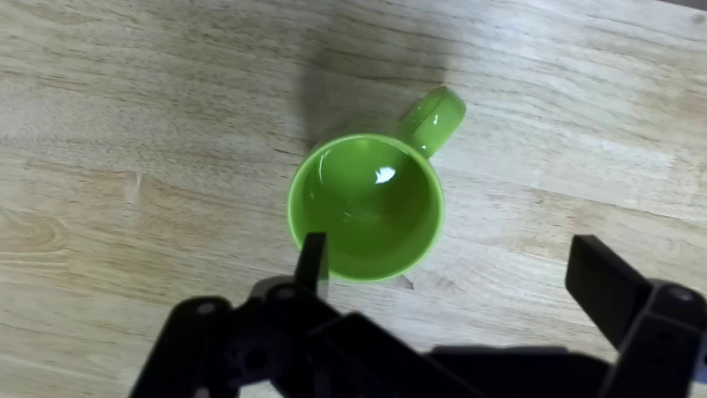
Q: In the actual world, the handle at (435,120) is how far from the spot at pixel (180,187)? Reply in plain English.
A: A string stretched from the handle at (435,120) to the spot at pixel (180,187) would measure 0.207 m.
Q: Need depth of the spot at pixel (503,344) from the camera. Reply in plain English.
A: Looking through the camera, the spot at pixel (503,344) is about 0.372 m away.
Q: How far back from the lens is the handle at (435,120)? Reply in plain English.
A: Relative to the camera, the handle at (435,120) sits at a depth of 0.241 m.
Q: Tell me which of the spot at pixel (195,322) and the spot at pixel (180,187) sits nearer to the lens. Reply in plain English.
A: Of the spot at pixel (195,322) and the spot at pixel (180,187), the lower depth value goes to the spot at pixel (195,322).
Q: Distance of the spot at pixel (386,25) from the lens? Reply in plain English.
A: The spot at pixel (386,25) sits 0.301 m from the camera.
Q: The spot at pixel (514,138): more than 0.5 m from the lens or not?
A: no
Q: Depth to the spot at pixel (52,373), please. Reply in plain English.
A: The spot at pixel (52,373) is at a depth of 0.407 m.
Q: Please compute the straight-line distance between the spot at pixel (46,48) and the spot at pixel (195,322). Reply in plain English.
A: The straight-line distance between the spot at pixel (46,48) and the spot at pixel (195,322) is 0.309 m.
